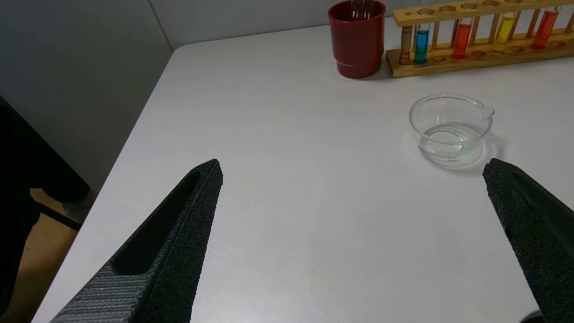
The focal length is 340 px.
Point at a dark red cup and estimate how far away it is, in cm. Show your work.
Pixel: (356, 34)
Opposite edges: (331, 38), (383, 39)
Apparent size = sqrt((383 - 331)^2 + (39 - 38)^2) = 52 px
Actual size ≈ 7.4 cm
Depth = focal length * actual size / apparent size = 340 * 7.4 / 52 = 48.4 cm
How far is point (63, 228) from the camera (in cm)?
135.3
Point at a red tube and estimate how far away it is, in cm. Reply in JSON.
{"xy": [463, 28], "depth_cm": 46.7}
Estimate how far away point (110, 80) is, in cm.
75.6
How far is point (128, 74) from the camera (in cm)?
74.5
